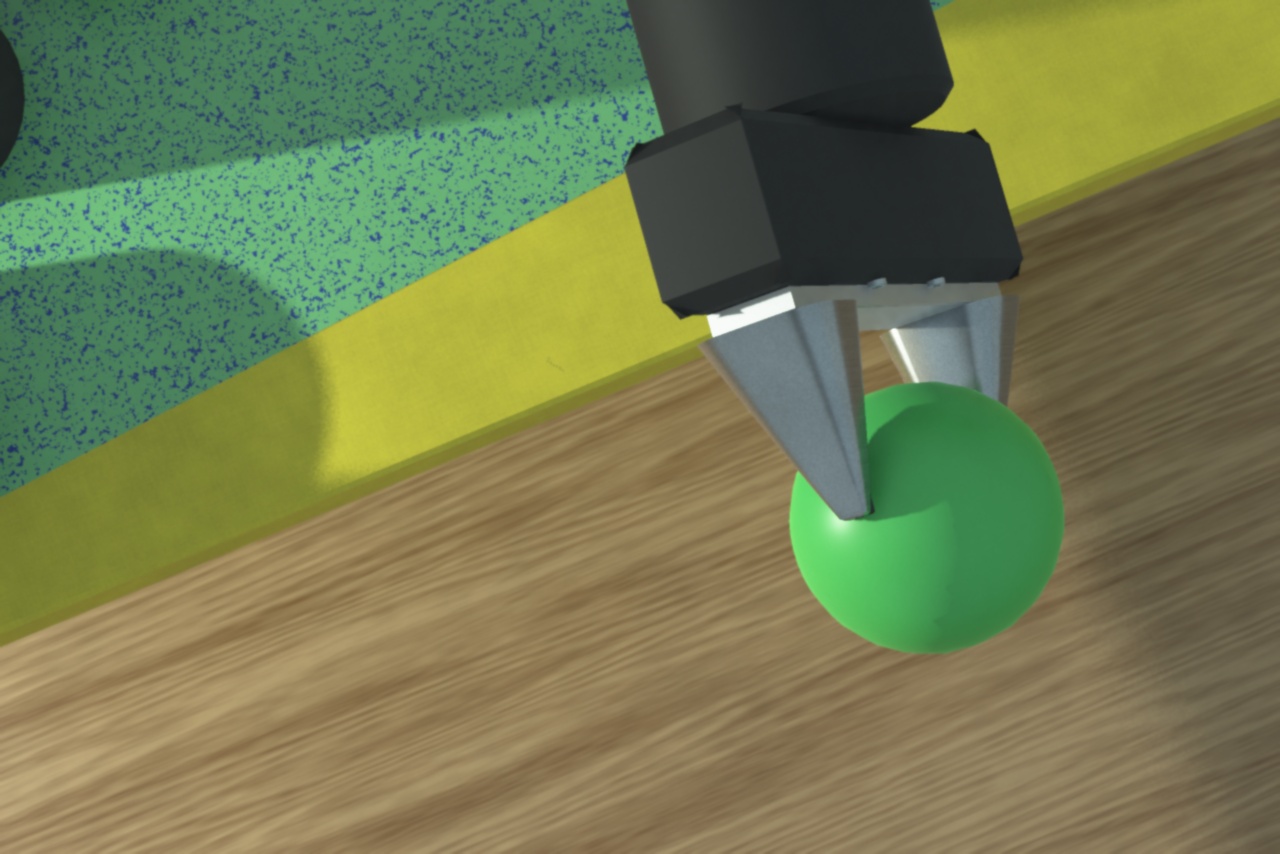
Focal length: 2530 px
Q: What's the distance between the spot at [863, 185] and the ball at [936, 523] in inches? Roughly is fine.
A: 3 inches
Q: Depth to the ball at [936, 523], please. Answer in inches. Roughly is fine.
A: 23 inches
Q: distance from camera to the spot at [833, 509] in inches? Roughly is fine.
A: 23 inches
Q: For this image, determine the depth of the spot at [644, 112]. Answer in inches. Roughly is fine.
A: 36 inches
Q: is the spot at [2, 67] further away than 20 inches from cam
Reply YES or NO.
A: YES
